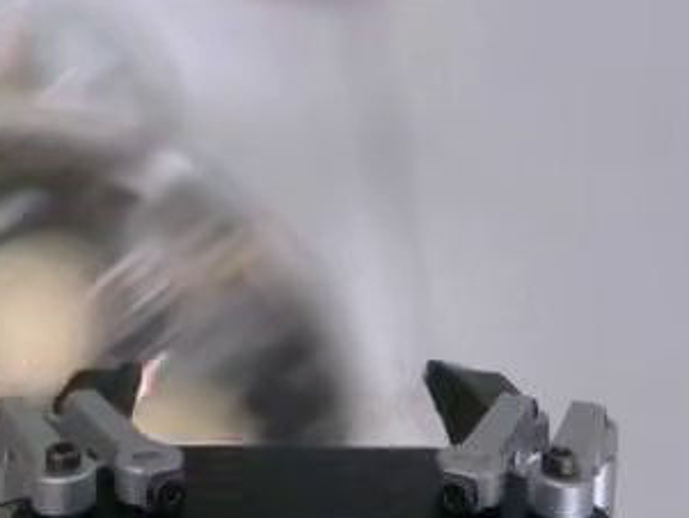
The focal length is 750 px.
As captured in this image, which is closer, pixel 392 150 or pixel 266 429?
pixel 266 429

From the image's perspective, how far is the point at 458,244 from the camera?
62.3 centimetres

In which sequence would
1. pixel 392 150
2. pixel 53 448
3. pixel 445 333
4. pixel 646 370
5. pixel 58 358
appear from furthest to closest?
pixel 392 150 > pixel 445 333 > pixel 646 370 > pixel 58 358 > pixel 53 448

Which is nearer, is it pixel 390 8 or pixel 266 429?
pixel 266 429

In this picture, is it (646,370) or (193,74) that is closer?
(646,370)

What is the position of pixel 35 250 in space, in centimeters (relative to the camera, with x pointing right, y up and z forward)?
(-15.1, 0.4, 35.2)

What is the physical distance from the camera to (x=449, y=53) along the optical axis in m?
0.665

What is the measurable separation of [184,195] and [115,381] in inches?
7.60

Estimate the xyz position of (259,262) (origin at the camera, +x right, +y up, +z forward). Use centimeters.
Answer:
(-4.3, -0.1, 37.2)

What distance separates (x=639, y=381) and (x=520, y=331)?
83 mm

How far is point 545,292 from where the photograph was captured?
53.3cm

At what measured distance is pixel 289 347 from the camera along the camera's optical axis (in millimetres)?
361

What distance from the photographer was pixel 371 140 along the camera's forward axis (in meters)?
0.718

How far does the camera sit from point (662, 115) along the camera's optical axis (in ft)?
1.738

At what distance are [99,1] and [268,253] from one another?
0.419 metres

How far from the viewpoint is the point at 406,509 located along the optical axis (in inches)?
6.01

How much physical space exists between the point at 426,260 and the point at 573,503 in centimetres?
51.5

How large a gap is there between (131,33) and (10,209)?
1.181ft

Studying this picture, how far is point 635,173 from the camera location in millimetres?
527

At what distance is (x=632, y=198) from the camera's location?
523 mm

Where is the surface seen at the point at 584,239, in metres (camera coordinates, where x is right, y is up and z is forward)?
(0.159, 0.014, 0.525)

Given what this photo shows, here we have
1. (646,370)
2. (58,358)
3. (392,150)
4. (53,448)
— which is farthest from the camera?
(392,150)

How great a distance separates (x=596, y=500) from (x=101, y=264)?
26.8 cm
